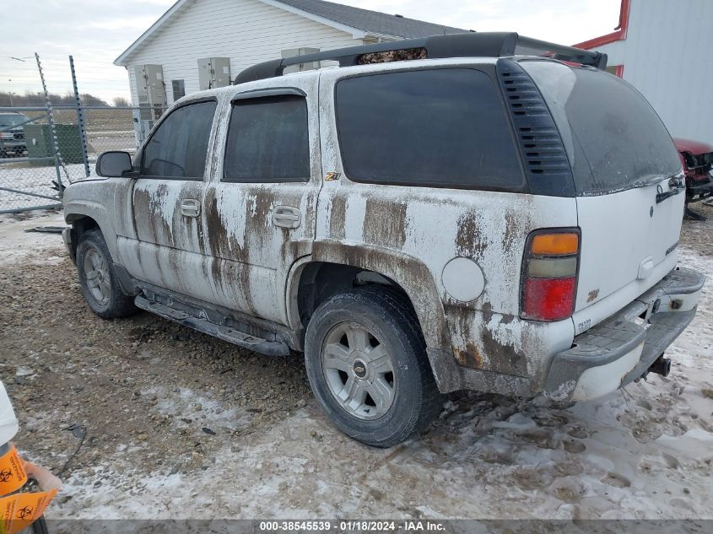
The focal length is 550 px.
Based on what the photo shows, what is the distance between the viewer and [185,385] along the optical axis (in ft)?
12.5

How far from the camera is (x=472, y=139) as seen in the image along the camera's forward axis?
2.46 metres

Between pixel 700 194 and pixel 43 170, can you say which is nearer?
pixel 700 194

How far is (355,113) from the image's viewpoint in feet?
9.57

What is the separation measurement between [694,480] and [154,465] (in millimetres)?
2750

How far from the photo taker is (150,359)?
4242 millimetres

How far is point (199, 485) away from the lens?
274 cm

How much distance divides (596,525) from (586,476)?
0.35 meters

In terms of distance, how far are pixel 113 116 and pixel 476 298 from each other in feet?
144

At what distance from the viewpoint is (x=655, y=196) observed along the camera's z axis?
2793 mm

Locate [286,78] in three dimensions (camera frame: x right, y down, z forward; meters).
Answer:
(-0.42, -1.12, 3.28)

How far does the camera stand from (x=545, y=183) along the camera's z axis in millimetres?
2248

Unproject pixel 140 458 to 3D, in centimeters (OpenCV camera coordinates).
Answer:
(-117, 104, 297)

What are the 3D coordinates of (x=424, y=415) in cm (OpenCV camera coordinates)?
(35, 76, 280)

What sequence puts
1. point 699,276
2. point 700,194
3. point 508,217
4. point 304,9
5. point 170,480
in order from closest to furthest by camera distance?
point 508,217, point 170,480, point 699,276, point 700,194, point 304,9

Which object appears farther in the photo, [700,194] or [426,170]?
[700,194]

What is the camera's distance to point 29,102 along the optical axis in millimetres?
46688

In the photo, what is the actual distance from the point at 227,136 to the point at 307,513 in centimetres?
230

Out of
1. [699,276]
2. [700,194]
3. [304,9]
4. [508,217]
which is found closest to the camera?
[508,217]

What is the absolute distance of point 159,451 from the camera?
303cm

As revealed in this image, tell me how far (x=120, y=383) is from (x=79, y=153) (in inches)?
601

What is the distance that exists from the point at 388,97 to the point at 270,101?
895 millimetres

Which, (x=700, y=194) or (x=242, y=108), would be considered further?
(x=700, y=194)
